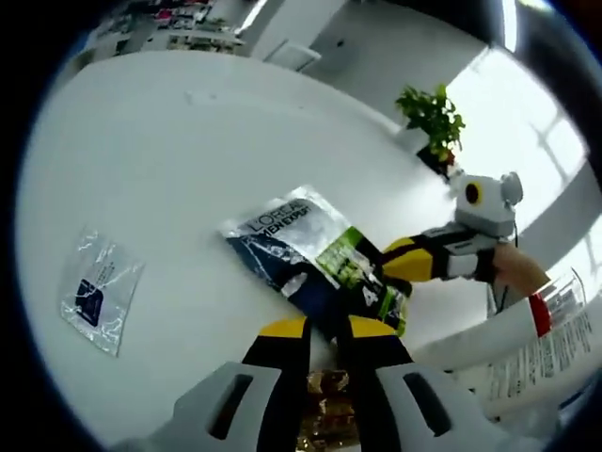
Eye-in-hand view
quick q: the potted plant near 435,118 farther from cam than the wide white table near 188,169?
yes
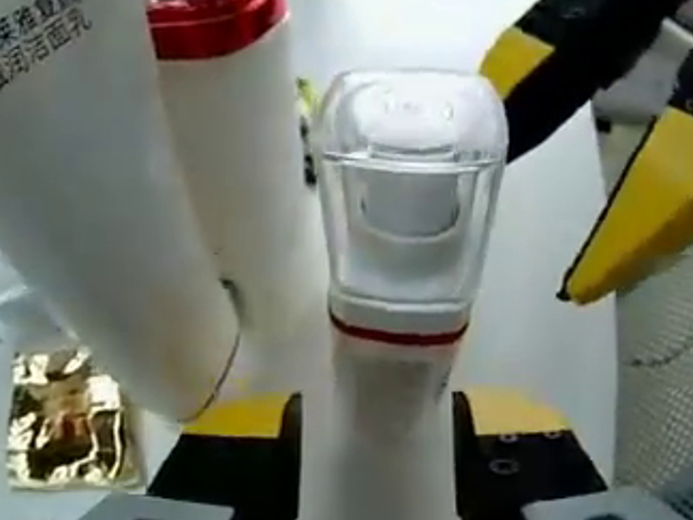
quick q: the small bottle near 407,315 farther from cam than the surface at 48,456?
no
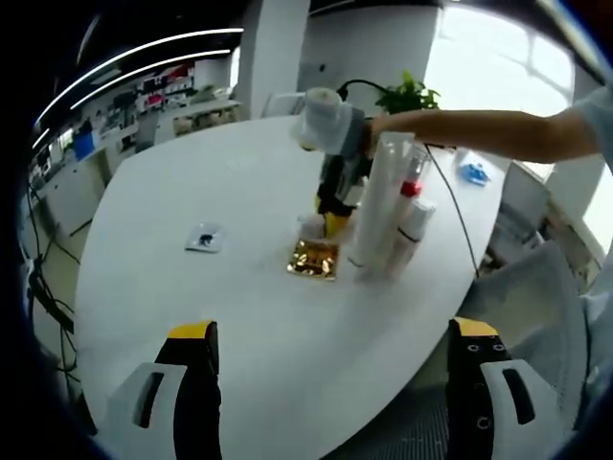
quick q: the shorter white bottle near 410,235 farther from cam than the foil sachet near 314,257?
no
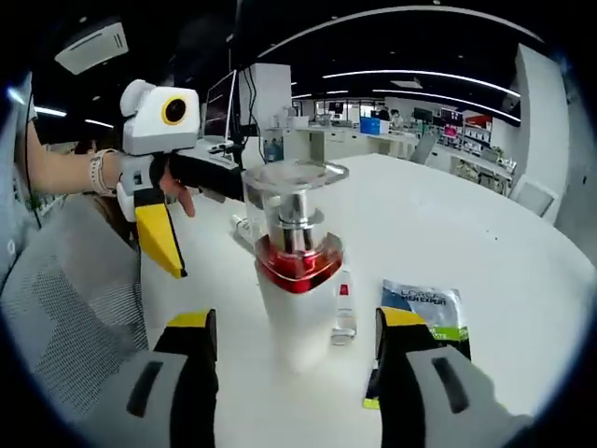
quick q: the small vial near 345,317 farther from cam than the surface at 306,105?
no
